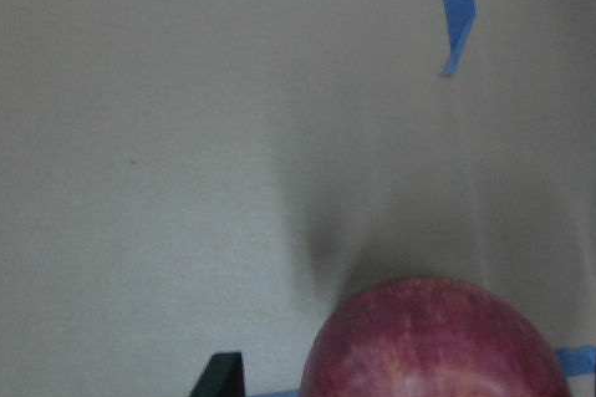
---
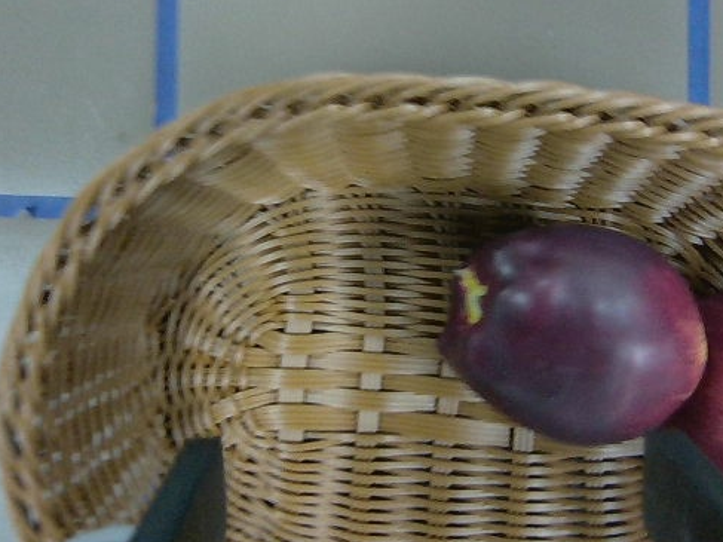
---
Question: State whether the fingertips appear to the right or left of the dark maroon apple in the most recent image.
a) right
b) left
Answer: b) left

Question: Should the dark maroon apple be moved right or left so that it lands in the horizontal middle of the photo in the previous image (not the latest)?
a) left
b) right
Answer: a) left

